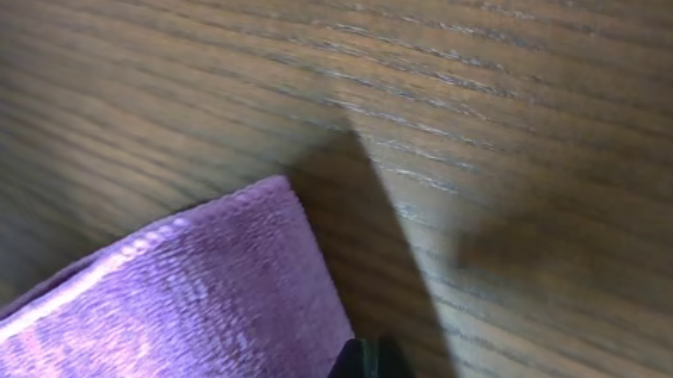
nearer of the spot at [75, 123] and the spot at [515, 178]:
spot at [515, 178]
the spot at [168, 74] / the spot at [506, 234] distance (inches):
4
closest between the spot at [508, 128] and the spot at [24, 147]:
spot at [508, 128]
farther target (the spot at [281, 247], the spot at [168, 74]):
spot at [168, 74]
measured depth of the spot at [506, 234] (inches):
4
